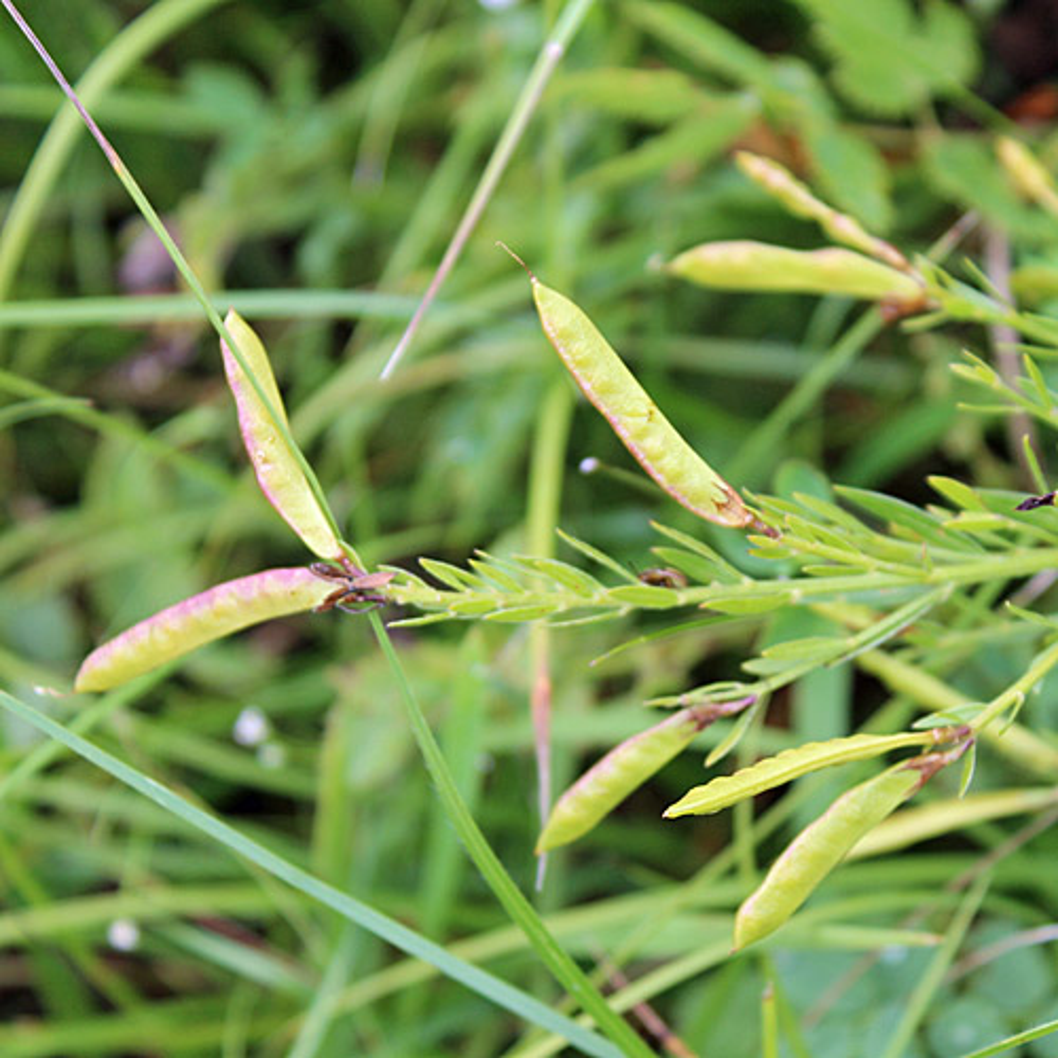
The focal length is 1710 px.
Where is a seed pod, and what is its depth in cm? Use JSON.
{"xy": [796, 769], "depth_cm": 12.7}
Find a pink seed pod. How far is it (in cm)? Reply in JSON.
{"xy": [202, 623], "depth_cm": 13.4}
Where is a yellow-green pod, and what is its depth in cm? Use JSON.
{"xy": [794, 271], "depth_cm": 15.6}
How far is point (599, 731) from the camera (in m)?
0.223
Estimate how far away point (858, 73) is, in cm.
22.2
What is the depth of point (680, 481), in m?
0.136
